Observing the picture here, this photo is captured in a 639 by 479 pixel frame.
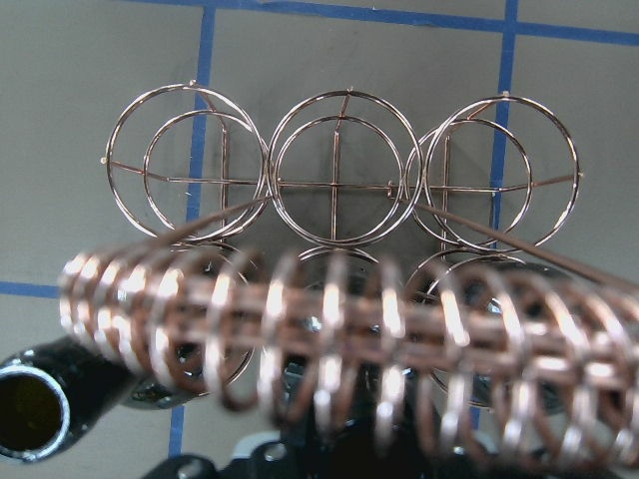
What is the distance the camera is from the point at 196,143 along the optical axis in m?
0.36

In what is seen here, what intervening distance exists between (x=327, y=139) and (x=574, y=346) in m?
0.28

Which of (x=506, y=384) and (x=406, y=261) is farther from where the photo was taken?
(x=406, y=261)

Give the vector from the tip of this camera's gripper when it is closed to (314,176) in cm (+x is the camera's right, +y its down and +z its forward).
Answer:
(-2.0, -10.8, 20.4)

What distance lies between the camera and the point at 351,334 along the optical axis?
8.5 cm

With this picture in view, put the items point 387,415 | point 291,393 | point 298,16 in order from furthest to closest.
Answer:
1. point 298,16
2. point 291,393
3. point 387,415

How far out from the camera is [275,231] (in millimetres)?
365

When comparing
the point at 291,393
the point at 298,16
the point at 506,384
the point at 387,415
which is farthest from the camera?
the point at 298,16

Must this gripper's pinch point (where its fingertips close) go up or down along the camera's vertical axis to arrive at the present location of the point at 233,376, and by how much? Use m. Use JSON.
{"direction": "down", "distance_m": 0.051}

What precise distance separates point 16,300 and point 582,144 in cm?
46.8

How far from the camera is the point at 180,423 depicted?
1.218 feet

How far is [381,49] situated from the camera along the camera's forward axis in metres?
0.36

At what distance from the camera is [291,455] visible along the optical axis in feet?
0.36

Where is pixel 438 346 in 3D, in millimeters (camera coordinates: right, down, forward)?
(21, 20, 84)

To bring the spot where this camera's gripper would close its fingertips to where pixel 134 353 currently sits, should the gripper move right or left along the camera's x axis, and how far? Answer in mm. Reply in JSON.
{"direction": "left", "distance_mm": 64}

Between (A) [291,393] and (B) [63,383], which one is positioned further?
(A) [291,393]

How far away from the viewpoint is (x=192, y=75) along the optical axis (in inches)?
14.23

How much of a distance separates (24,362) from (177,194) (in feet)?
0.87

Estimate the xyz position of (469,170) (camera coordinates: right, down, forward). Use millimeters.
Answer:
(114, -52, 364)

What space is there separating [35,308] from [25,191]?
0.09 m

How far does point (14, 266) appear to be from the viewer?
367 mm

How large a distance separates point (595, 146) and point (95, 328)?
1.239 ft

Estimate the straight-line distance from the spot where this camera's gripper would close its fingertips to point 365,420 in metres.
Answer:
0.05

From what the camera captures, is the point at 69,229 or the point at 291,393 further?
the point at 69,229

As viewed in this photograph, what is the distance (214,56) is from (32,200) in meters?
0.18

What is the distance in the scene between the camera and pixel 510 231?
0.36 metres

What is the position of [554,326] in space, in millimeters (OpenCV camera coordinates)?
(56, 22, 112)
